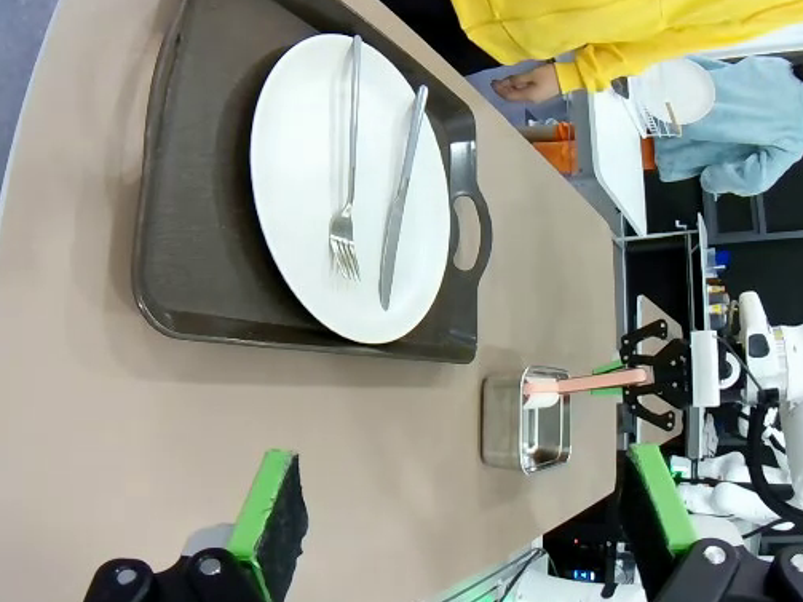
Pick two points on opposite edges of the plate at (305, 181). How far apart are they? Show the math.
Actual size ≈ 25.2 cm
Edge pixels: (316, 35), (383, 342)
Size in pixels = √((383 − 316)² + (342 − 35)²) = 314 px
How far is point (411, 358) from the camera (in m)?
0.50
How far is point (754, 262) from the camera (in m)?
4.39
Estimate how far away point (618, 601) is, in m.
0.96
